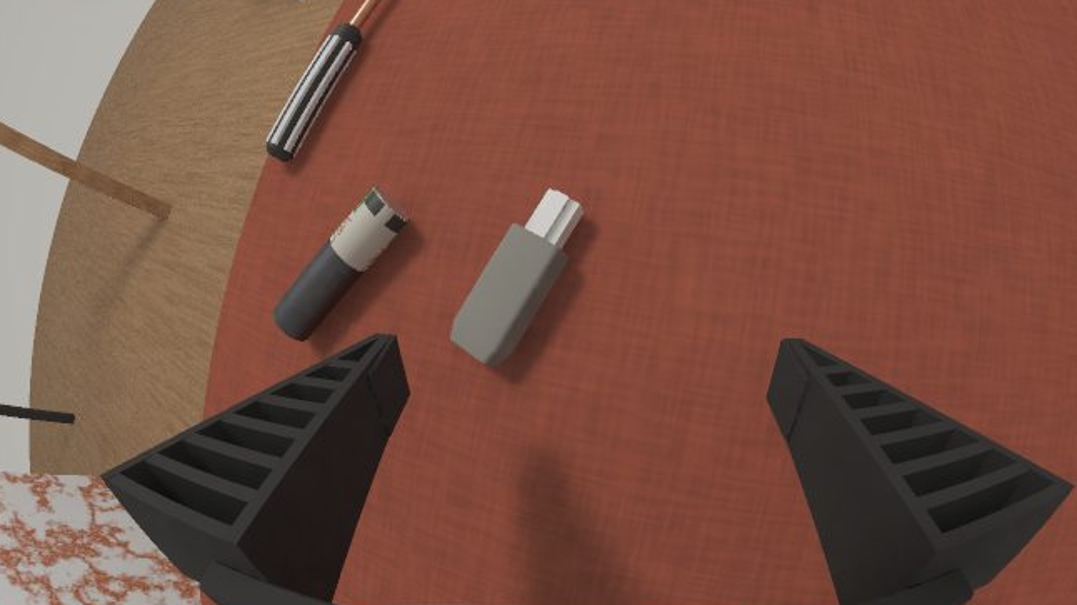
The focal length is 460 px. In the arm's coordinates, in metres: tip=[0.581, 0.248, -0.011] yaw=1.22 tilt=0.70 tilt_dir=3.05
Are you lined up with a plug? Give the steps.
Plug: pixel (515, 280)
Going straight down, the gripper lands at: (614, 374)
Gap right in the image ≈ -0.027 m
Gap up in the image ≈ 0.026 m
Image right, in the arm's axes = (cos(yaw), sin(yaw)) = (cos(1.22), sin(1.22)) = (0.344, 0.939)
Image up, in the arm's axes = (-sin(yaw), cos(yaw)) = (-0.939, 0.344)
Move = gap right · image right + gap up · image up = -0.027 · (0.344, 0.939) + 0.026 · (-0.939, 0.344) = (-0.034, -0.016) m
Target = tip + move = (0.581, 0.248) + (-0.034, -0.016) = (0.547, 0.232) m
Length of the move = √((-0.034)² + (-0.016)²) = 0.038 m
Lined up (within 0.02 m)? 0.038 ≥ 0.02, so no
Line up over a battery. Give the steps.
Battery: pixel (339, 264)
Going straight down, the gripper lands at: (614, 374)
Gap right in the image ≈ -0.095 m
Gap up in the image ≈ 0.032 m
Image right, in the arm's axes = (cos(yaw), sin(yaw)) = (cos(1.22), sin(1.22)) = (0.344, 0.939)
Image up, in the arm's axes = (-sin(yaw), cos(yaw)) = (-0.939, 0.344)
Move = gap right · image right + gap up · image up = -0.095 · (0.344, 0.939) + 0.032 · (-0.939, 0.344) = (-0.063, -0.078) m
Target = tip + move = (0.581, 0.248) + (-0.063, -0.078) = (0.518, 0.170) m
Length of the move = √((-0.063)² + (-0.078)²) = 0.100 m
Lined up before moving (within 0.02 m)? 0.100 ≥ 0.02, so no
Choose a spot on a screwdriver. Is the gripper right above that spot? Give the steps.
Screwdriver: pixel (325, 74)
Going straight down, the gripper lands at: (614, 374)
Gap right in the image ≈ -0.135 m
Gap up in the image ≈ 0.127 m
Image right, in the arm's axes = (cos(yaw), sin(yaw)) = (cos(1.22), sin(1.22)) = (0.344, 0.939)
Image up, in the arm's axes = (-sin(yaw), cos(yaw)) = (-0.939, 0.344)
Move = gap right · image right + gap up · image up = -0.135 · (0.344, 0.939) + 0.127 · (-0.939, 0.344) = (-0.166, -0.083) m
Target = tip + move = (0.581, 0.248) + (-0.166, -0.083) = (0.415, 0.165) m
Length of the move = √((-0.166)² + (-0.083)²) = 0.186 m
Lined up (within 0.02 m)? 0.186 ≥ 0.02, so no
